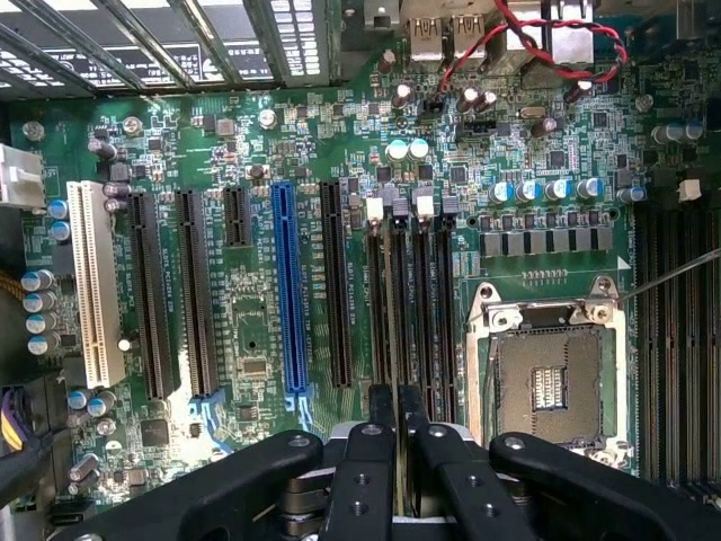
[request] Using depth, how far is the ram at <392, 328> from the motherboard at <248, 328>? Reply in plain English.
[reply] Going straight from the ram at <392, 328> to the motherboard at <248, 328> covers 6.5 centimeters.
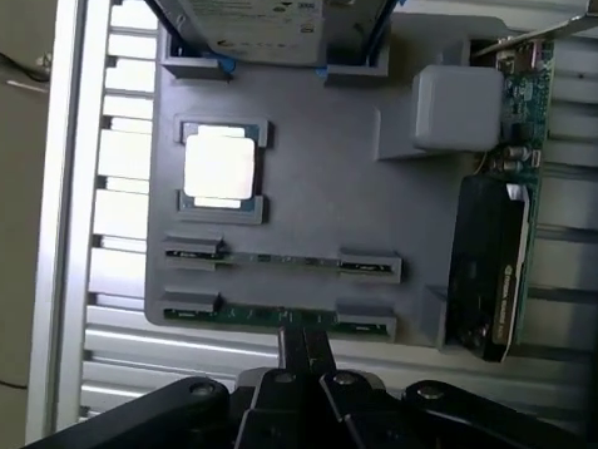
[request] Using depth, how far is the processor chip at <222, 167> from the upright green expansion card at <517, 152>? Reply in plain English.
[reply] Going straight from the processor chip at <222, 167> to the upright green expansion card at <517, 152> covers 16.2 centimeters.
